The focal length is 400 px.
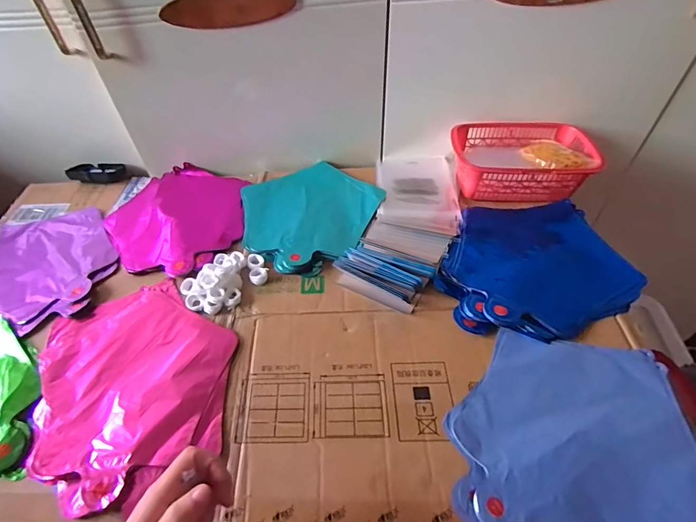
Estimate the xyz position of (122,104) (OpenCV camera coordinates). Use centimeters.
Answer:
(-40.5, -28.1, 68.9)

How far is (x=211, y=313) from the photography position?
54.4cm

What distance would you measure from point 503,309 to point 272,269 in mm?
317

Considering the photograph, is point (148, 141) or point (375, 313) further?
point (148, 141)

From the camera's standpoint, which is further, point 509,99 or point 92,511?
point 509,99

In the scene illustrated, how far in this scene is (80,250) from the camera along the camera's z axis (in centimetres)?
61.9

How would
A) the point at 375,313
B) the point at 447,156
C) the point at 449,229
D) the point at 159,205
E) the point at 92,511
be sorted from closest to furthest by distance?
1. the point at 92,511
2. the point at 375,313
3. the point at 449,229
4. the point at 159,205
5. the point at 447,156

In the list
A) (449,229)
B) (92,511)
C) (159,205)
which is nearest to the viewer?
(92,511)

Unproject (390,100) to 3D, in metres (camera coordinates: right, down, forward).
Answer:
(0.071, -0.278, 0.699)

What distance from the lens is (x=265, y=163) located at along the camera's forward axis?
76.5 centimetres

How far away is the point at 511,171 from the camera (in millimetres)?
629

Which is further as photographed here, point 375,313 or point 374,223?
point 374,223

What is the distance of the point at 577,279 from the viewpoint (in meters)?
0.57

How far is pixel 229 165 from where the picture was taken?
30.39 inches

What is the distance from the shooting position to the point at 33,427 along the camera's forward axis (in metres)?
0.44

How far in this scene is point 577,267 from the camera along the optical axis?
597mm

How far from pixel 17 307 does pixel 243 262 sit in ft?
1.10

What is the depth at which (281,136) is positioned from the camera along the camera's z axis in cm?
74.4

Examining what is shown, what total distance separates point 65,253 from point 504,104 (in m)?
0.78

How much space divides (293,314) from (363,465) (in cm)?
20.7

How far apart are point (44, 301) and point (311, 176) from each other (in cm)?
46.9

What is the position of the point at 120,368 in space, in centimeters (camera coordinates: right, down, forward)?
(-28.9, 13.7, 48.7)

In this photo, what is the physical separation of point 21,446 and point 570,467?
0.58 meters
